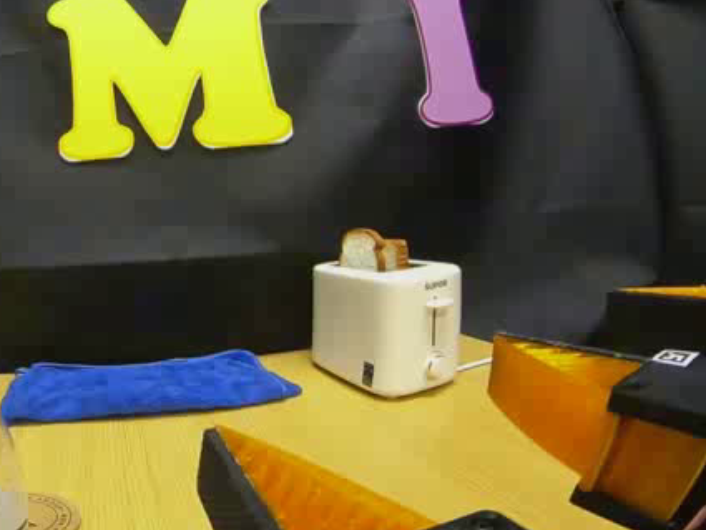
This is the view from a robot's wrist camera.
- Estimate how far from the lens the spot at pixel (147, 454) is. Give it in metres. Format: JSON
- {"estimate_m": 0.426}
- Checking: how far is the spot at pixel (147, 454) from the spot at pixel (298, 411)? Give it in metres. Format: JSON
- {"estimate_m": 0.176}
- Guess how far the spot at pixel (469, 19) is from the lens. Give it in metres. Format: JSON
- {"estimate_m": 0.778}
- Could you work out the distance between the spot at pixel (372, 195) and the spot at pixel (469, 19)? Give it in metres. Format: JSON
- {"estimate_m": 0.378}
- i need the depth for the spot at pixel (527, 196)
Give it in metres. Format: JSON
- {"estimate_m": 0.833}
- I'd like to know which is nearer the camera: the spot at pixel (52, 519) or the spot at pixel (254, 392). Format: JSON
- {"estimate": "spot at pixel (52, 519)"}
